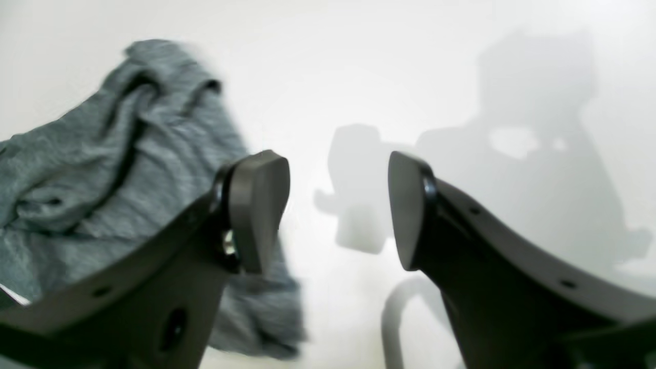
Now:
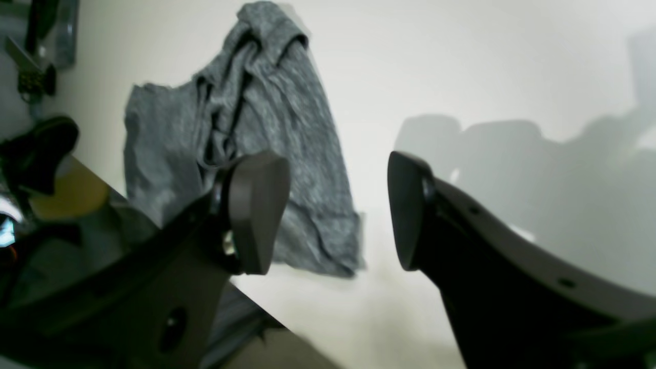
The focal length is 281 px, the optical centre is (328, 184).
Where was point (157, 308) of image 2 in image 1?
on the gripper
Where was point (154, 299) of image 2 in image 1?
on the gripper
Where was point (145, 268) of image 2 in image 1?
on the gripper
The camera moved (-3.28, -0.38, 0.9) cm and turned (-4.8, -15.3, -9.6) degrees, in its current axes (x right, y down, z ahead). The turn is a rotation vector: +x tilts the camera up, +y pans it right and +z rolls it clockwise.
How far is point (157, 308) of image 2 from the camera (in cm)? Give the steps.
Match in image 1: it moves with the camera, so can't triangulate
Depth ≈ 5.9 cm
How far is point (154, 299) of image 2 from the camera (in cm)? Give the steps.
Match in image 1: it moves with the camera, so can't triangulate
Depth ≈ 5.7 cm
